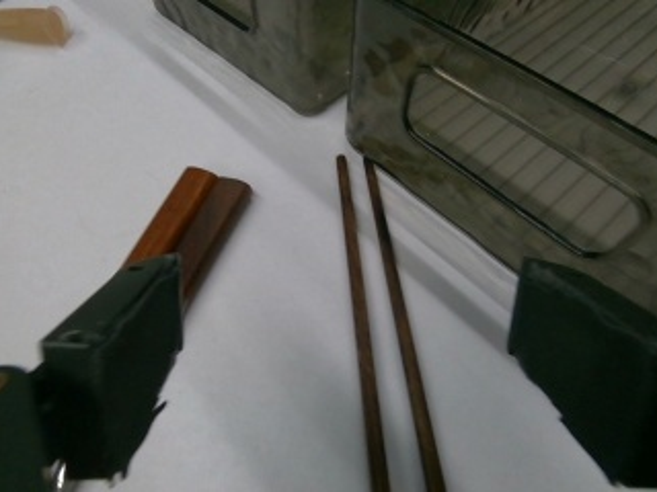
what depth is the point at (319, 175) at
Looks like 20.5 cm.
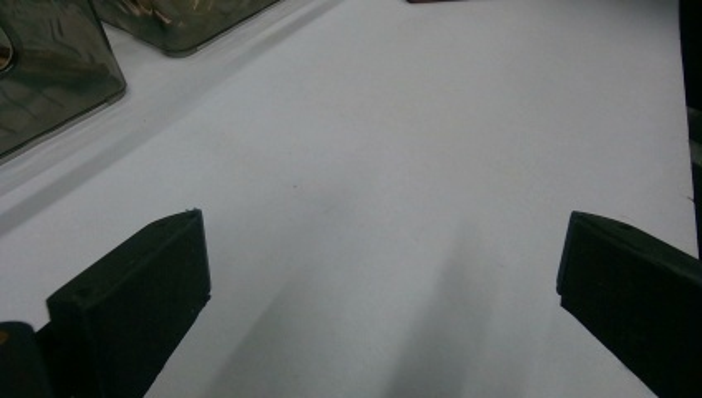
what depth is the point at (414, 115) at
Looks like 19.1 cm.
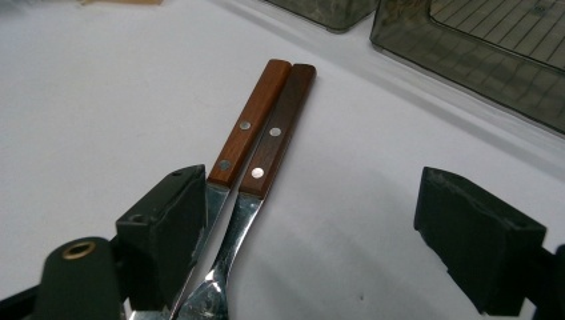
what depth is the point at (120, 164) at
Looks like 15.6 cm.
